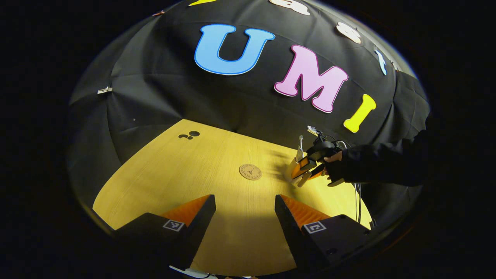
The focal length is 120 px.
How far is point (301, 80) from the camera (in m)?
0.474
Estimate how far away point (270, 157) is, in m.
0.600
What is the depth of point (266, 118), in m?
0.625
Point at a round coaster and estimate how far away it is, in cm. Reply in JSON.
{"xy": [250, 171], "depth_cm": 46.3}
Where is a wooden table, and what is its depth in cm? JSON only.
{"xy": [174, 174], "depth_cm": 32.6}
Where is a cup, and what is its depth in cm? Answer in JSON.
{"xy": [289, 172], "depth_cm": 47.2}
